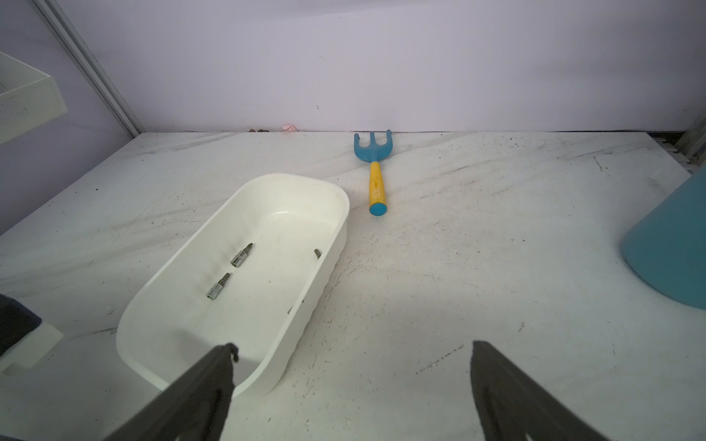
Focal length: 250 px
1. Is the arm lined up on the yellow handle, give or take 4 centimeters?
No
